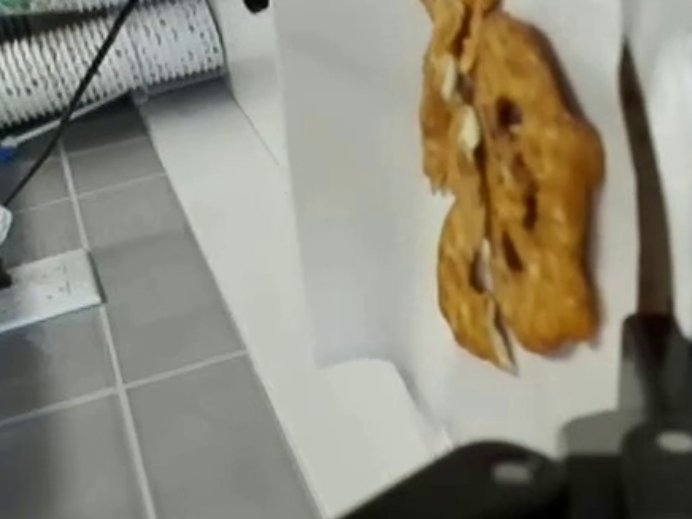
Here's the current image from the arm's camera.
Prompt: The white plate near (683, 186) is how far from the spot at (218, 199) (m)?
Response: ~1.128 m

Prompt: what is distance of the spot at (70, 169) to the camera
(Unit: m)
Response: ~1.399 m

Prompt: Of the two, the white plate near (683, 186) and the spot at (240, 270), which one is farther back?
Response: the spot at (240, 270)

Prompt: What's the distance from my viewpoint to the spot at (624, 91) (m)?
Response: ~0.171 m

